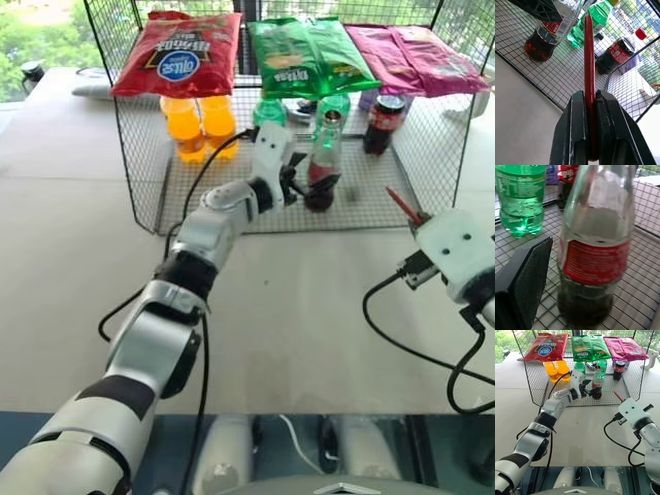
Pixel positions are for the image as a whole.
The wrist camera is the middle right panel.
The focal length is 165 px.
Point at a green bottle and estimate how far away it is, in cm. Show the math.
Location: (518, 184)
Edges: (495, 186), (545, 178)
Span in pixels = √((545 − 495)² + (186 − 178)²) = 51 px
True span ≈ 6.2 cm
Distance from the camera = focal length × true span ÷ span in pixels = 165 × 6.2 ÷ 51 = 20.1 cm
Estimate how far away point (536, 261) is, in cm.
7.6
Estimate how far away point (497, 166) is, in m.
0.189
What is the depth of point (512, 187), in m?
0.196
